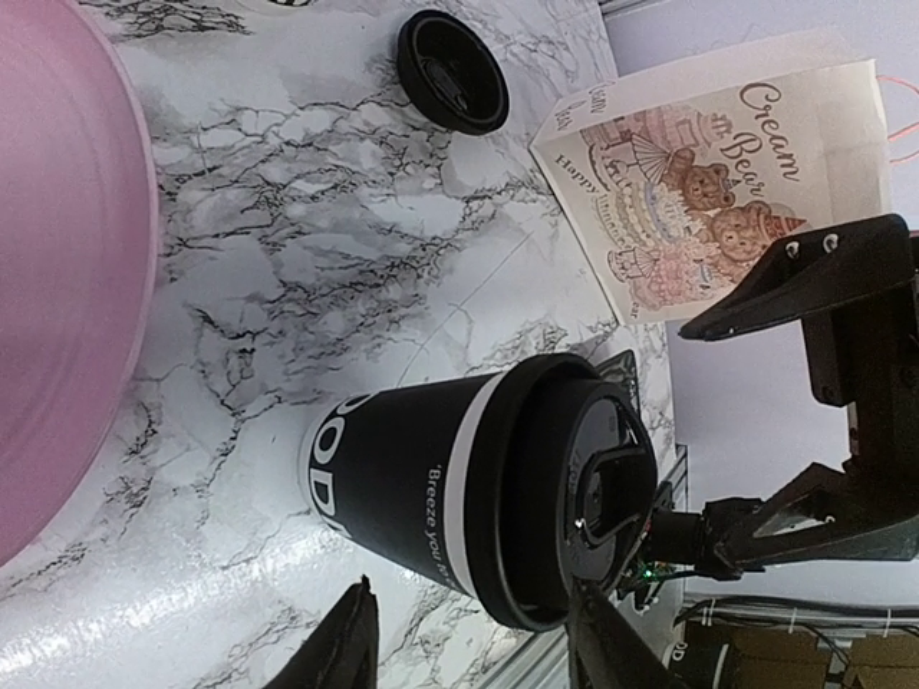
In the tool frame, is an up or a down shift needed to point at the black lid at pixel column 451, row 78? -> up
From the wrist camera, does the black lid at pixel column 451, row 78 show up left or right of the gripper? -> left
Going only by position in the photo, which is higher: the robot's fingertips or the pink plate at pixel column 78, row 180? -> the pink plate at pixel column 78, row 180
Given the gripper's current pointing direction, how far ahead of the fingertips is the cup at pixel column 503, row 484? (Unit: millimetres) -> 32
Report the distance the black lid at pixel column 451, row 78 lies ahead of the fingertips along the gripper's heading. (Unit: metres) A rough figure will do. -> 0.27
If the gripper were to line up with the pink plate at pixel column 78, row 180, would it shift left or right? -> left
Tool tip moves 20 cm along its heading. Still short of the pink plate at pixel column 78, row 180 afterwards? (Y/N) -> N
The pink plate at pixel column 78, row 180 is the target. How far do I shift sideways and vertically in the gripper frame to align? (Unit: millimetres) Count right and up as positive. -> (-132, 91)
